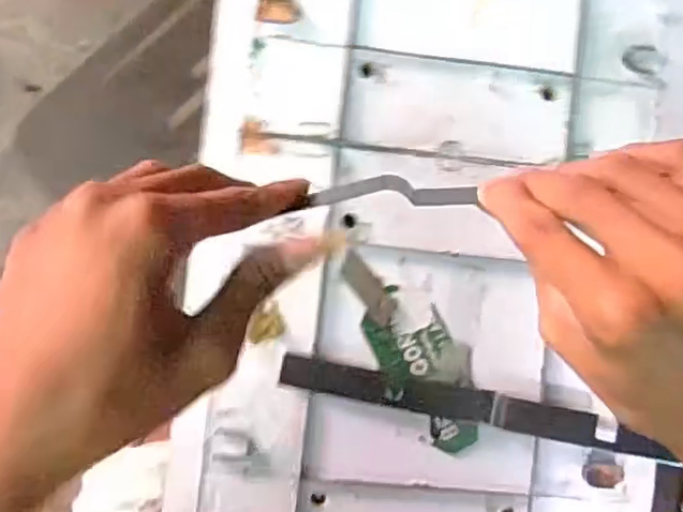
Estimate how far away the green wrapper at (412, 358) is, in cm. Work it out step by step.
Opposite edges: (365, 310), (465, 450)
Real size ≈ 11.8 cm
Apparent size = sqrt((465 - 365)^2 + (450 - 310)^2) = 172 px
Focal length ≈ 680 px
Depth = focal length * real size / apparent size = 680 * 11.8 / 172 = 46.7 cm
